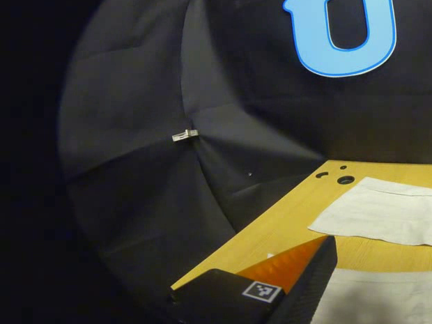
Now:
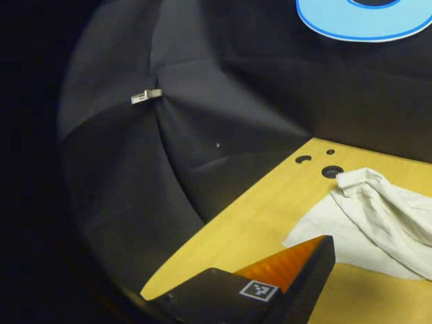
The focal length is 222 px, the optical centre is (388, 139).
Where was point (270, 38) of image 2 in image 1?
[281, 82]
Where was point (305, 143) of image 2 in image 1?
[322, 164]
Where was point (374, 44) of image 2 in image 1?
[357, 76]
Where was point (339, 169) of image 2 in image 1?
[351, 178]
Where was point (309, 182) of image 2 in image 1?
[325, 191]
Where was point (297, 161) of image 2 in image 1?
[317, 177]
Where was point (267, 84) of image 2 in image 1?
[285, 118]
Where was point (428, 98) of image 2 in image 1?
[405, 109]
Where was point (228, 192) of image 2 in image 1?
[260, 213]
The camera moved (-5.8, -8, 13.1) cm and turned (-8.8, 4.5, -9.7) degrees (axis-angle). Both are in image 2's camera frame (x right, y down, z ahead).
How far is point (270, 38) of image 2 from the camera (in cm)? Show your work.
Match in image 1: (281, 82)
Lens distortion: too large to triangulate
Depth by eye ≈ 39.8 cm
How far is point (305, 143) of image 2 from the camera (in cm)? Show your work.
Match in image 1: (322, 164)
Lens distortion: too large to triangulate
Depth by eye ≈ 65.3 cm
